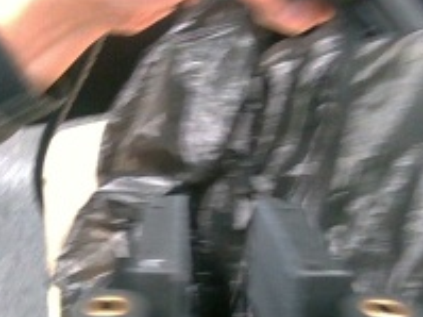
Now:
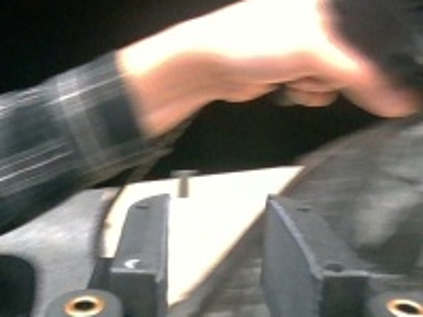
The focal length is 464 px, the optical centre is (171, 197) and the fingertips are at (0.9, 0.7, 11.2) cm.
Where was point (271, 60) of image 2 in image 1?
out of view
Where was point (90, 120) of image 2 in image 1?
out of view
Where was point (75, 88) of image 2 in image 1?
out of view
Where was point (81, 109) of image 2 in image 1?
out of view
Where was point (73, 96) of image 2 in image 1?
out of view
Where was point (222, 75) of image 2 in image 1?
[102, 7]
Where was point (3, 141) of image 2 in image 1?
out of view
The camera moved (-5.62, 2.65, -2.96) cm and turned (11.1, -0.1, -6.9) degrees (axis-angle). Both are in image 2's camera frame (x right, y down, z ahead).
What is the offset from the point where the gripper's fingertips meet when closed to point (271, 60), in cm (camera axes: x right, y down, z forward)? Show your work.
Same point in image 1: out of view, so can't triangulate
Estimated depth ≈ 26.9 cm
Right of the camera = (x − centre x) × depth / focal length = (271 − 171) × 26.9 / 464 = 5.8 cm
Down from the camera = (y − centre y) × depth / focal length = (60 − 197) × 26.9 / 464 = -7.9 cm
From the fingertips = (right, down, depth) − fingertips = (5.8, -7.9, 26.9) − (0.9, 0.7, 11.2) = (4.9, -8.6, 15.7) cm
Would the fingertips close on that exact spot? no
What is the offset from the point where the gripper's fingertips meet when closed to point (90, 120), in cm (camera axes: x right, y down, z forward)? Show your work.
Same point in image 1: out of view, so can't triangulate
Estimated depth ≈ 30.0 cm
Right of the camera = (x − centre x) × depth / focal length = (90 − 171) × 30.0 / 464 = -5.2 cm
Down from the camera = (y − centre y) × depth / focal length = (120 − 197) × 30.0 / 464 = -5.0 cm
From the fingertips = (right, down, depth) − fingertips = (-5.2, -5.0, 30.0) − (0.9, 0.7, 11.2) = (-6.1, -5.7, 18.8) cm
Would the fingertips close on that exact spot? no
